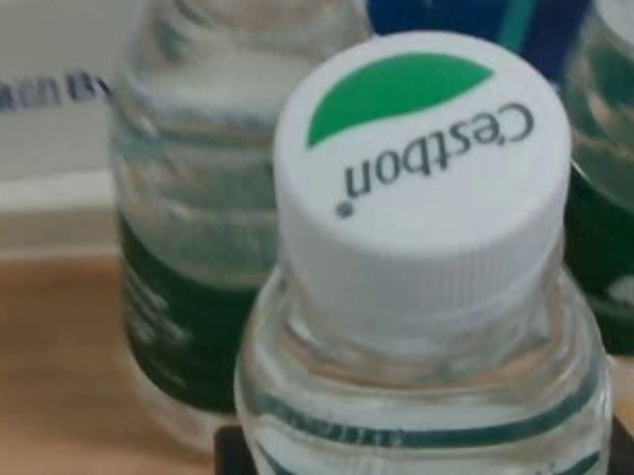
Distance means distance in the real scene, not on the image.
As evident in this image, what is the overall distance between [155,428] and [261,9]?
6.53 inches

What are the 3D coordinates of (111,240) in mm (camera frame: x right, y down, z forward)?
(-64, 1, 392)

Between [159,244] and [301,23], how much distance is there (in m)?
0.067

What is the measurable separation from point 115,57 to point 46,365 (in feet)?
0.310

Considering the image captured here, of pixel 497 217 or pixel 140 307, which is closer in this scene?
pixel 497 217

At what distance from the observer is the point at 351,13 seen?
242 millimetres

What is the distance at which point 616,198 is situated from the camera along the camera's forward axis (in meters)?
0.303

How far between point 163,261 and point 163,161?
1.25 inches

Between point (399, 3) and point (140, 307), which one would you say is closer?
point (140, 307)

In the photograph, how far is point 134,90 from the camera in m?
0.251

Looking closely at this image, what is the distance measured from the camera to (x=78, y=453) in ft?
1.155

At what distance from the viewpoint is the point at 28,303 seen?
380 millimetres

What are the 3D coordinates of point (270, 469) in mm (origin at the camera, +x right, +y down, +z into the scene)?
(-6, 31, 166)

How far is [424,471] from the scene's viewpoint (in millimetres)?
158

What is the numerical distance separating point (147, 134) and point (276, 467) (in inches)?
4.16

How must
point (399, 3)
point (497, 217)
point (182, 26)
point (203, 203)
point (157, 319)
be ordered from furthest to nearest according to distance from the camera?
point (399, 3)
point (157, 319)
point (203, 203)
point (182, 26)
point (497, 217)

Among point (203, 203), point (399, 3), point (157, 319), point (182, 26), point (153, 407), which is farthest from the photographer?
point (399, 3)

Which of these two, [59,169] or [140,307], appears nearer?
[140,307]

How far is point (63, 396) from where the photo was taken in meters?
0.362

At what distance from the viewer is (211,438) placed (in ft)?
1.095

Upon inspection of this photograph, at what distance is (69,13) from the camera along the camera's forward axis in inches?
14.20

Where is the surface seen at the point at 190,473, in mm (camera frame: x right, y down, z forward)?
(-35, 67, 351)

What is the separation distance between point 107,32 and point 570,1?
14.2cm
